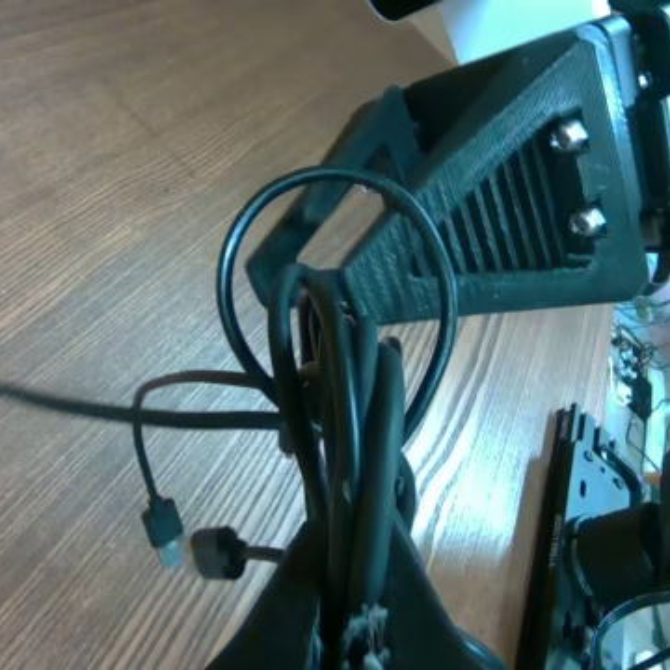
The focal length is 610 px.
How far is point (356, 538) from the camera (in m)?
0.076
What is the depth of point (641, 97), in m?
0.146
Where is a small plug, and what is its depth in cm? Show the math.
Position in the image: (160, 518)
Opposite edges: (154, 501), (178, 564)
Size in pixels = sqrt((178 - 154)^2 + (564 - 501)^2) = 67 px
Physical size ≈ 3.2 cm
Distance from the camera = focal length * physical size / size in pixels = 610 * 3.2 / 67 = 29.1 cm
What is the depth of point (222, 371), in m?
0.354
